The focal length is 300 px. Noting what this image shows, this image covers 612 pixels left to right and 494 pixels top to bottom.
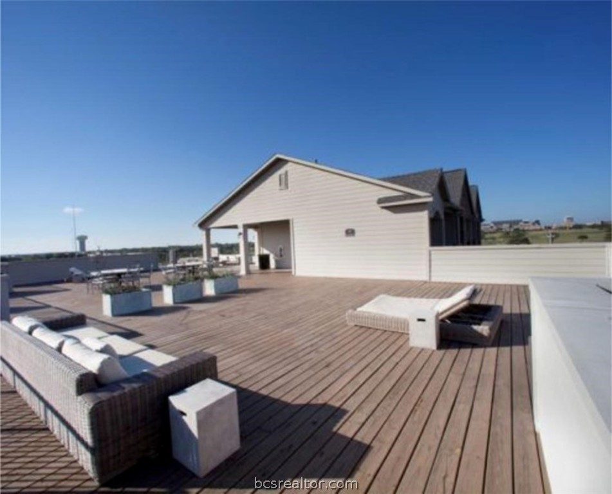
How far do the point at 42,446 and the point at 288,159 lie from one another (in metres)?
11.8

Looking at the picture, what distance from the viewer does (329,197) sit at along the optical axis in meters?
12.0

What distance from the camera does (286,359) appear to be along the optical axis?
395cm

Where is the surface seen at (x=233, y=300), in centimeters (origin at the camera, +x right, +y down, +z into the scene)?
(-196, 146, 812)

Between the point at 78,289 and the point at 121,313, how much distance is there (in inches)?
254

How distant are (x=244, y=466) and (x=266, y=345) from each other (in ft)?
8.04

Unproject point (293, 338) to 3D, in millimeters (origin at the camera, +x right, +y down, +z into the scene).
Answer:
(-195, 1459, 4746)

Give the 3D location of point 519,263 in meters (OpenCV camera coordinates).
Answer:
(6.04, 0.46, 8.45)

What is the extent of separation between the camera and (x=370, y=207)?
11000mm

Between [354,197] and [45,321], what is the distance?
9.49 meters

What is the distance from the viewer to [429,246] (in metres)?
9.81

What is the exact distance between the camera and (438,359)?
373cm

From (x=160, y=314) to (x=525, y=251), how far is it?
971 cm

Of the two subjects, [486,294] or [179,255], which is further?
[179,255]

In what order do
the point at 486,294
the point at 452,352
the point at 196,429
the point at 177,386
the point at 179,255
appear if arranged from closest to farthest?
the point at 196,429 < the point at 177,386 < the point at 452,352 < the point at 486,294 < the point at 179,255

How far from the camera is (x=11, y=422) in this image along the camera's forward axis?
9.21ft

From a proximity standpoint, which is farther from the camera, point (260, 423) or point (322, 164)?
point (322, 164)

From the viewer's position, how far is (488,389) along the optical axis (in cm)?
296

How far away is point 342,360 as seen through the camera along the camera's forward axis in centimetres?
382

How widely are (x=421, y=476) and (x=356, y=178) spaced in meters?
10.2

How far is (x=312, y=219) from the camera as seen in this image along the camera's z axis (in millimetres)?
12547

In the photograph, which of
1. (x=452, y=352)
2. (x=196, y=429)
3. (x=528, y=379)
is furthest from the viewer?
(x=452, y=352)

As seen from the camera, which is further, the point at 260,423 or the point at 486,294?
the point at 486,294
